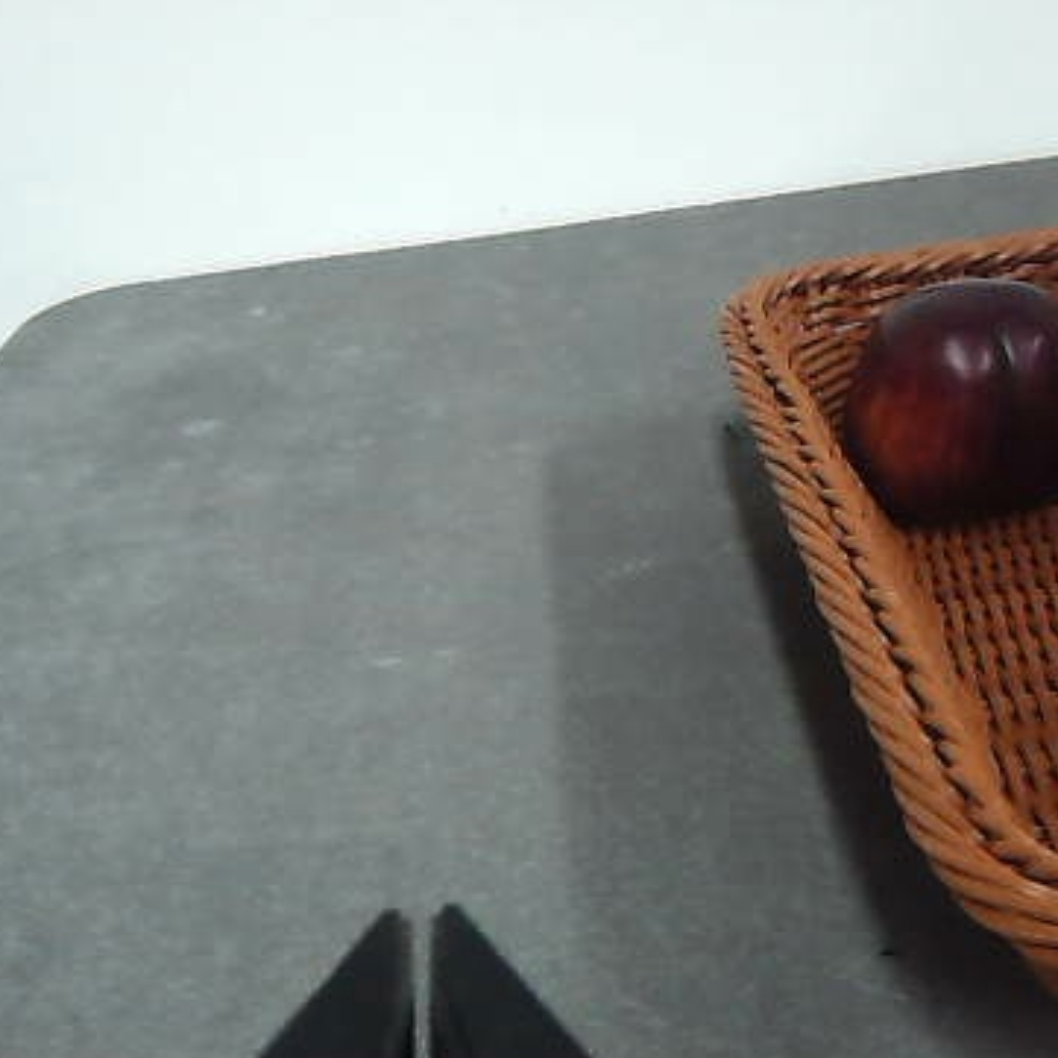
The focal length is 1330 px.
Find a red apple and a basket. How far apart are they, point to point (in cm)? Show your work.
Red apple: pixel (965, 400), depth ≈ 34.2 cm
Basket: pixel (1041, 672), depth ≈ 31.3 cm
Gap in the image plane ≈ 6.9 cm
Depth gap = 34.2 − 31.3 = 2.9 cm
Distance = √(gap in the image plane² + depth gap²) = √(6.9² + 2.9²) = 7.5 cm
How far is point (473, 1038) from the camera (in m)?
0.10
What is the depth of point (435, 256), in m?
0.72
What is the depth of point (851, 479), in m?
0.34
